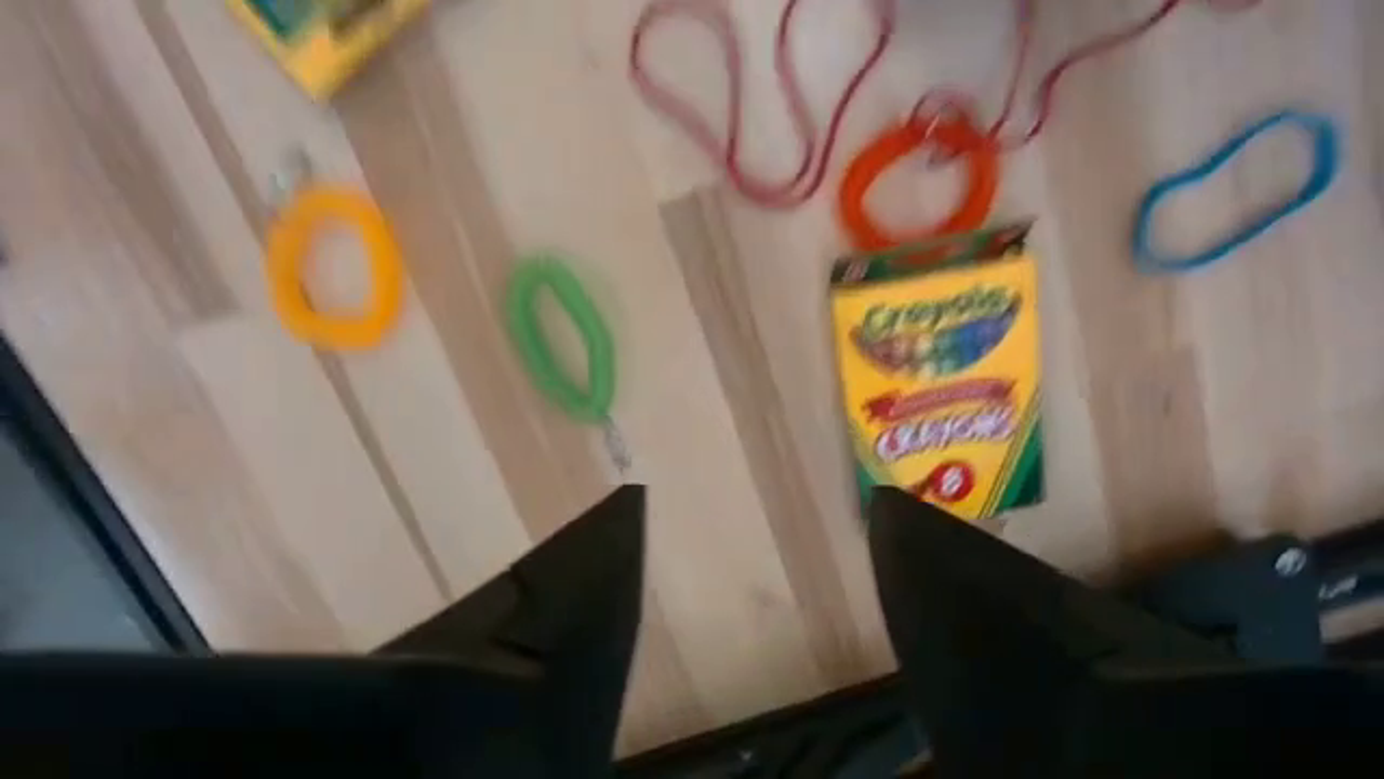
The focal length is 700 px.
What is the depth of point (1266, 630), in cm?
26.7
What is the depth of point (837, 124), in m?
0.236
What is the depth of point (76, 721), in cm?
3.6
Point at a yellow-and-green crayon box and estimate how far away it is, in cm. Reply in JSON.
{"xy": [935, 304], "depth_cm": 24.4}
